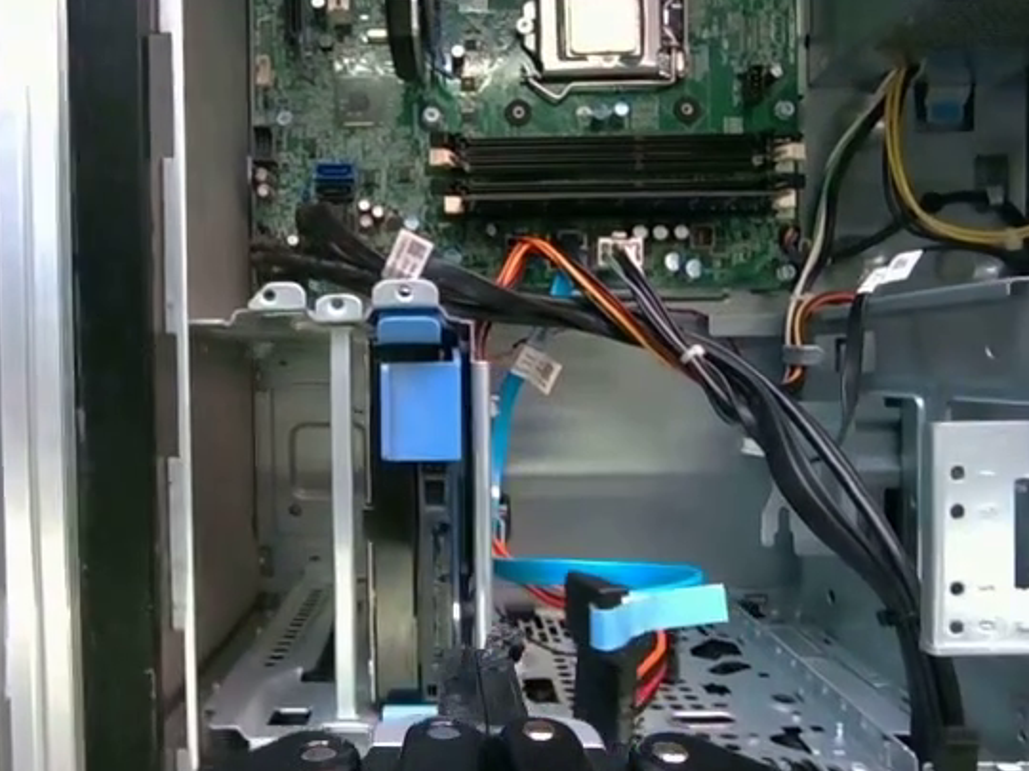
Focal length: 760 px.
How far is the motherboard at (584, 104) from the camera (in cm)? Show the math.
True span ≈ 24.3 cm
Endpoints: (254, 104), (799, 104)
Span in the image = 799 - 254 = 545 px
Depth = focal length × true span / span in the image = 760 × 24.3 / 545 = 33.9 cm
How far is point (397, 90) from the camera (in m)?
0.34
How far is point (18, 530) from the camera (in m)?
0.36
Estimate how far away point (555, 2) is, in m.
0.33
